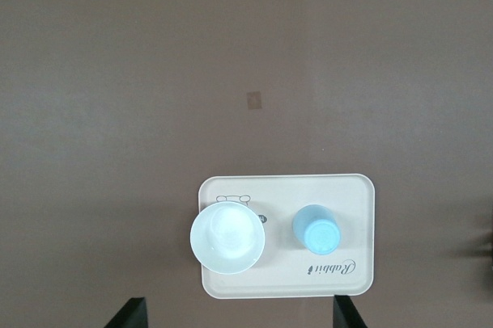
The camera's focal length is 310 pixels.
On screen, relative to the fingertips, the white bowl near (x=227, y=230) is higher.
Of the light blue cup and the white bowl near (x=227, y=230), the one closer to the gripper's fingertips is the light blue cup.
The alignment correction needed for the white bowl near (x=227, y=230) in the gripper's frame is 0.048 m left and 0.051 m down.
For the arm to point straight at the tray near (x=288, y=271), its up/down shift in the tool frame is 0.130 m down.
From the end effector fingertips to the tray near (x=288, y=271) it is 0.415 m.
